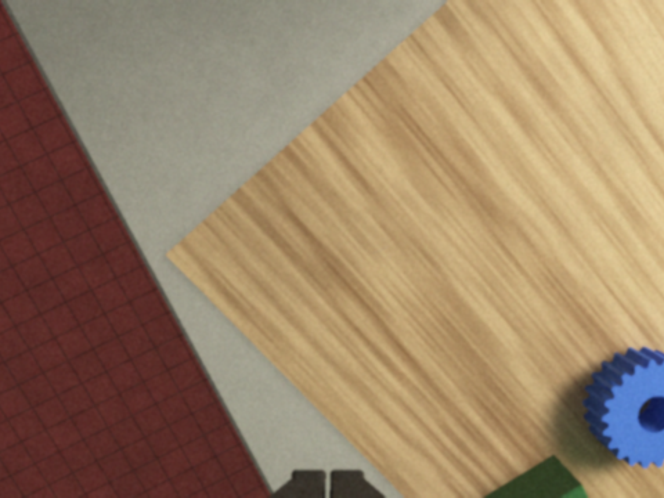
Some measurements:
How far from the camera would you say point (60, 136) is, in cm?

About 107.3 cm.

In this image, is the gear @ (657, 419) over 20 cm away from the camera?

Yep.

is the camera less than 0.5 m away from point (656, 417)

Yep.

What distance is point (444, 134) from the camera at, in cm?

About 28.7 cm.

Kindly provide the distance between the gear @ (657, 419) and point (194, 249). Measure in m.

About 0.217 m.

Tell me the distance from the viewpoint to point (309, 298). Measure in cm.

About 29.2 cm.

